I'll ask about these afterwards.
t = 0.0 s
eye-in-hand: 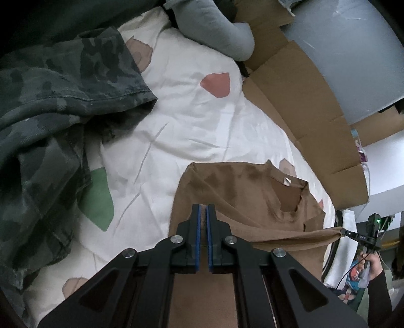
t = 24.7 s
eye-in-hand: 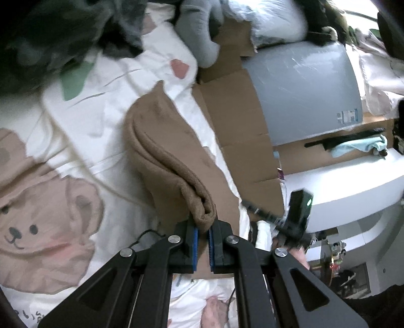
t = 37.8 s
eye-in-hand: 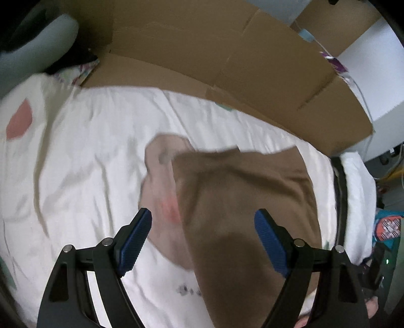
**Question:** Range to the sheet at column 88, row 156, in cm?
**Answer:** 17.1 centimeters.

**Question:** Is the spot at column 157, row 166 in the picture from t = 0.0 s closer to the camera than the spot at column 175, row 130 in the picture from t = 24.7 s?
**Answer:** Yes.

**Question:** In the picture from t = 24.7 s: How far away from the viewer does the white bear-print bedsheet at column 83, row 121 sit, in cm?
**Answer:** 16.1 centimeters.

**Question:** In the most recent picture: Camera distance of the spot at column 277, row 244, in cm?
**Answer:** 6.9 centimeters.

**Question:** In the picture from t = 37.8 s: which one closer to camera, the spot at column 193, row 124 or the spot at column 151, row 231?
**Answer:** The spot at column 151, row 231.

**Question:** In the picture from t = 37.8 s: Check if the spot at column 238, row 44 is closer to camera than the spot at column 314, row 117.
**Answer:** Yes.

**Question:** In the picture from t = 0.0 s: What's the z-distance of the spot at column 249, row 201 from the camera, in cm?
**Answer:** 28.5 centimeters.

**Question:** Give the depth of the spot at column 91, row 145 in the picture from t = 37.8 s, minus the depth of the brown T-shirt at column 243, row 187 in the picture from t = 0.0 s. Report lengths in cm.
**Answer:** -10.8 centimeters.

